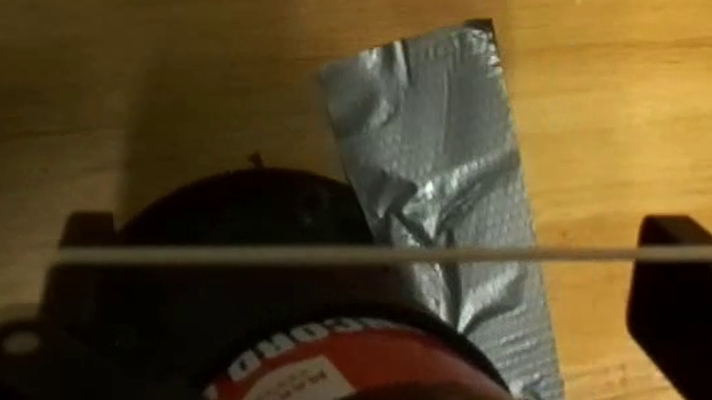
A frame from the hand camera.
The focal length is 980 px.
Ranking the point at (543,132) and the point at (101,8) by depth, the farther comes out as the point at (543,132).
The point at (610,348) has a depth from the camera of 29.8 centimeters.
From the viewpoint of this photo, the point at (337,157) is 25.7 centimeters away.
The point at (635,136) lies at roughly 28.5 centimeters from the camera.
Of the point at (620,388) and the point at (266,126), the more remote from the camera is the point at (620,388).
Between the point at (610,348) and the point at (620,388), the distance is 1.3 centimeters.
